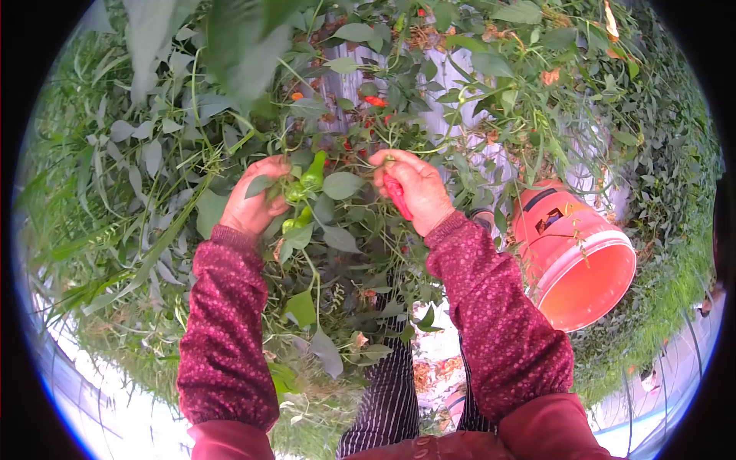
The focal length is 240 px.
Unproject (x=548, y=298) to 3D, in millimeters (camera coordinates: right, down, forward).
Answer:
(455, 171, 466)

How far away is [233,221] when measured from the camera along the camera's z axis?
26.1 cm

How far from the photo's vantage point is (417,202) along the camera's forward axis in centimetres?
26.5

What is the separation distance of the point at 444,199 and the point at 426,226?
0.040 metres

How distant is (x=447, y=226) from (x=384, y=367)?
32.8 centimetres

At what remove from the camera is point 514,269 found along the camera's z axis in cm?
23.9

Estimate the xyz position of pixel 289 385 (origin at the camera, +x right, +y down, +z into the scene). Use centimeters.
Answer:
(-17.1, 31.9, 39.6)

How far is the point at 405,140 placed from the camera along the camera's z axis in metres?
0.433

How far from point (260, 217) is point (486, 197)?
479 mm

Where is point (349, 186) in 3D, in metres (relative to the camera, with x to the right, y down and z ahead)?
(-0.022, -0.045, 0.233)

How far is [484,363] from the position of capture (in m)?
0.206

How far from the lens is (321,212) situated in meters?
0.258

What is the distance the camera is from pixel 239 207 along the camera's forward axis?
254 millimetres

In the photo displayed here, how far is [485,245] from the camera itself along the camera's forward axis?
258mm

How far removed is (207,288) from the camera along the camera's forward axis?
21.7cm

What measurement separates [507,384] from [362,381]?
0.300 metres

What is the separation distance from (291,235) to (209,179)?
181mm
